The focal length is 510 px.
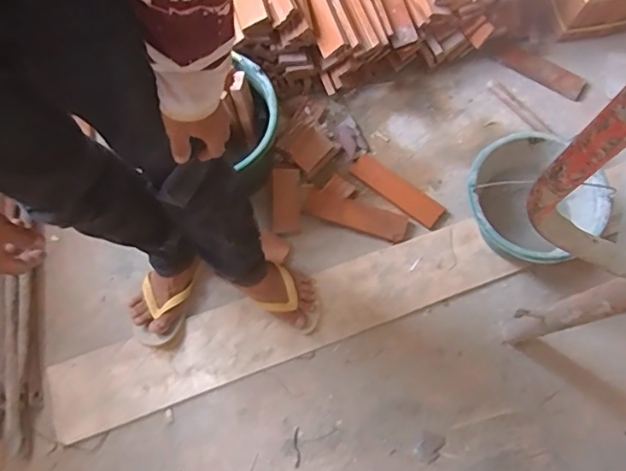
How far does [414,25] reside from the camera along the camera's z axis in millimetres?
1142

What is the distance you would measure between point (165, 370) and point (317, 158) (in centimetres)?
55.9

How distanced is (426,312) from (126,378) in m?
0.62

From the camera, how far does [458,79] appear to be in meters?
1.28

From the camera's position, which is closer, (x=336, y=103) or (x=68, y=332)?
(x=68, y=332)

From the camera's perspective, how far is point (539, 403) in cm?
99.6

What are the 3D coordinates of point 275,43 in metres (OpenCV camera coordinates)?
(-0.080, -0.419, 1.113)

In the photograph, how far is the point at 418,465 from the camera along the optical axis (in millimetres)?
981

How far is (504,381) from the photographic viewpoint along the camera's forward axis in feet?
3.35

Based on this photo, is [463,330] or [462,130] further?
[462,130]

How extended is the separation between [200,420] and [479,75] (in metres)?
1.03

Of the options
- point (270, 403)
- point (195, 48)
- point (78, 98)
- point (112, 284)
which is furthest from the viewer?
point (112, 284)

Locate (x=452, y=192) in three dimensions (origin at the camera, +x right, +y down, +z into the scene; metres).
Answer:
(0.323, -0.099, 1.164)

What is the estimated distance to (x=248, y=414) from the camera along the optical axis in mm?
1047

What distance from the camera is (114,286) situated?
116.2 centimetres

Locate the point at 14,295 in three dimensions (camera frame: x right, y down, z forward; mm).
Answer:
(-602, 119, 1102)

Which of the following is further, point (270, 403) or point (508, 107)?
point (508, 107)

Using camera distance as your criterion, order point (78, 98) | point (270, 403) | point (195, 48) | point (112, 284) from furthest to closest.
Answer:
point (112, 284)
point (270, 403)
point (78, 98)
point (195, 48)

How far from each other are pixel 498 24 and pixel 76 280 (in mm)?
1129

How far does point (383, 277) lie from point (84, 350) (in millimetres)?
638

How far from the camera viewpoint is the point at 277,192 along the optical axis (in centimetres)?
115.7

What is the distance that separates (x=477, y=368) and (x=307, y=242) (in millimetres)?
446

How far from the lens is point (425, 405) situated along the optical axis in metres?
1.03
